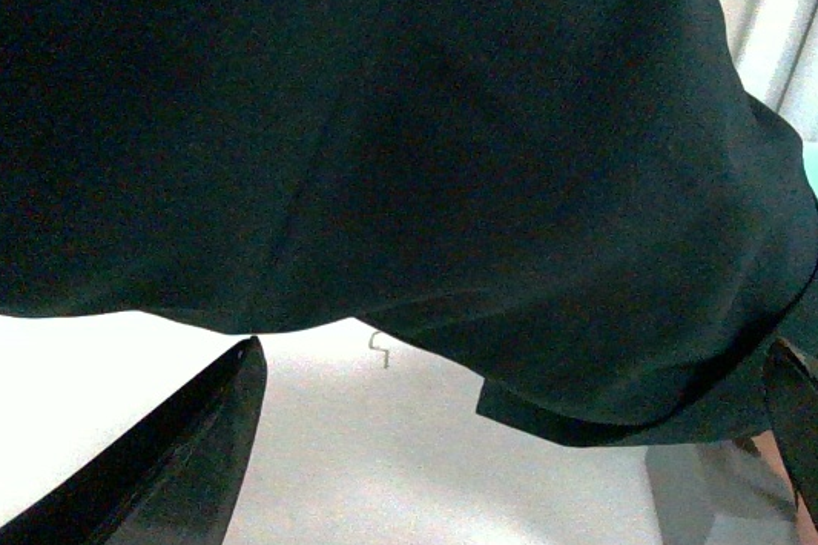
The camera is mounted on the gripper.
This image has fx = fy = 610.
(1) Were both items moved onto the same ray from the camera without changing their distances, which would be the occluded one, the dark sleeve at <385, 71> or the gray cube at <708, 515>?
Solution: the gray cube
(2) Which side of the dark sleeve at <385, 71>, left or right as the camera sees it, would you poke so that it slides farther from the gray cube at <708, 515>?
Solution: right
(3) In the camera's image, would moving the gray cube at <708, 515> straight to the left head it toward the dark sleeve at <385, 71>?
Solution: yes
